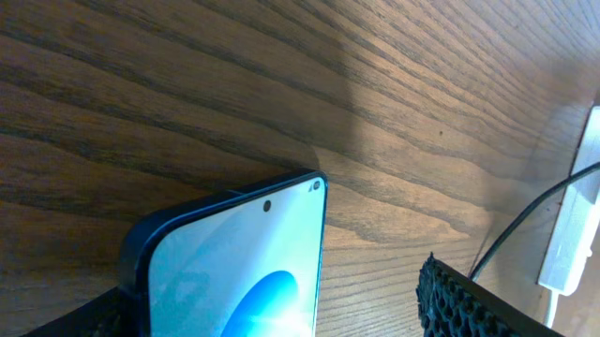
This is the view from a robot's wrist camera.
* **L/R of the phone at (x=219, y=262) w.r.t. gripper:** Left.
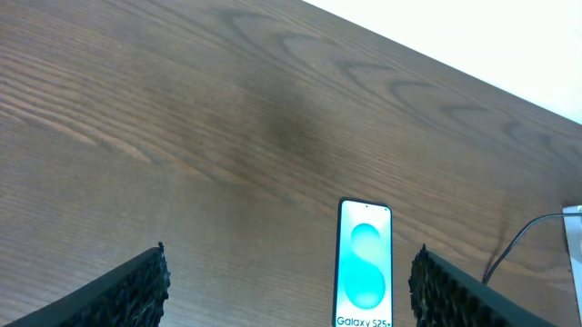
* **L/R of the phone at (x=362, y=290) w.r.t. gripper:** Right.
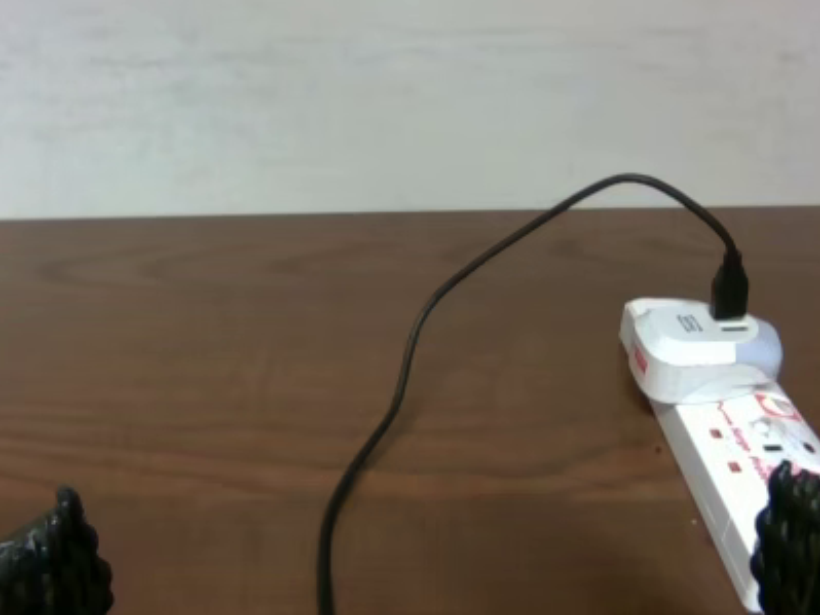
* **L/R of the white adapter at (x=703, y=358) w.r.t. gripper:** Right.
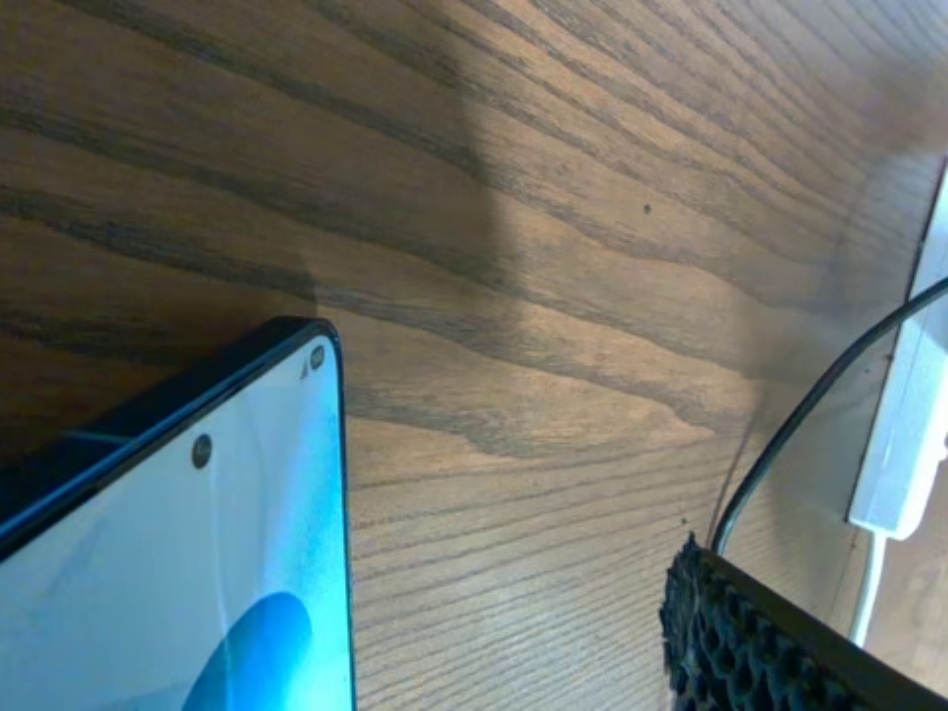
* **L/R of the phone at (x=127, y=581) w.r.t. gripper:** Left.
